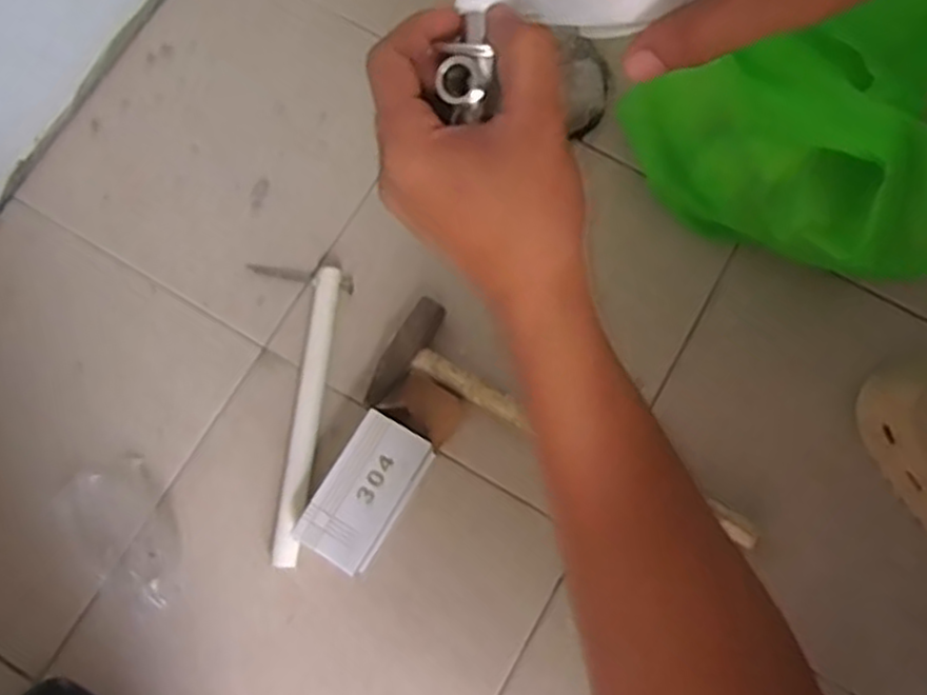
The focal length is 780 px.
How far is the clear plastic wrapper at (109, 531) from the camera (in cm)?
57.8
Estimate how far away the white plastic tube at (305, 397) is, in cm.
61.8
